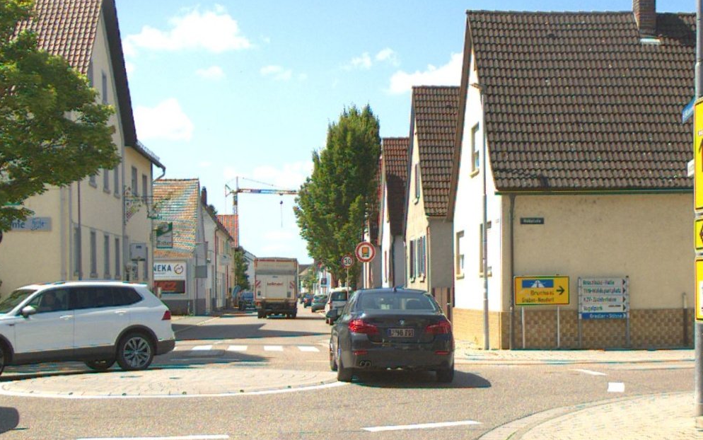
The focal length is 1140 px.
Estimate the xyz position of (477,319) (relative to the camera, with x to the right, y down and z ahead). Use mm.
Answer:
(3525, 2652, 31717)

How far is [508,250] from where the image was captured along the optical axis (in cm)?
2834

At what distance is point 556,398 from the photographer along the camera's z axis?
51.1 ft

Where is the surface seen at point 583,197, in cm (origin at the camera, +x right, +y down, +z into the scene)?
(580, -55, 2851)

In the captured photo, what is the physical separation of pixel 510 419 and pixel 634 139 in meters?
17.7

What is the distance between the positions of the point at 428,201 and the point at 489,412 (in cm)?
2848

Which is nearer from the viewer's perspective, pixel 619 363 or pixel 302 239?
pixel 619 363

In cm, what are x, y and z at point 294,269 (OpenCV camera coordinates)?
(-340, 283, 6876)

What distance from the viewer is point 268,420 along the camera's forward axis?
13212 millimetres

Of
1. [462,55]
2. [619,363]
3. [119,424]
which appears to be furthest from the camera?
[462,55]

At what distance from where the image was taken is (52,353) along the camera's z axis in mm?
20560

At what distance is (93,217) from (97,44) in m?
6.81

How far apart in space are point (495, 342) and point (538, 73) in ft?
24.2

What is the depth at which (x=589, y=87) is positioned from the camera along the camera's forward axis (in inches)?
1214

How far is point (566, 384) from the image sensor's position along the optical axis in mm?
17721

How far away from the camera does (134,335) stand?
845 inches

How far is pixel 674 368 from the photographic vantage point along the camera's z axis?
68.0 ft

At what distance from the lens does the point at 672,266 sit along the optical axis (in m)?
28.6

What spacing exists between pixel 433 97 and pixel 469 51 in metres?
12.9

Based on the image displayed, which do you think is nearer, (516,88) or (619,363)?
(619,363)

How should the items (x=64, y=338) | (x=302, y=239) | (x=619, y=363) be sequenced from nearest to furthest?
1. (x=64, y=338)
2. (x=619, y=363)
3. (x=302, y=239)

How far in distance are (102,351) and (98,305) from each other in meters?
1.69

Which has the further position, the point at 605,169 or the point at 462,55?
the point at 462,55
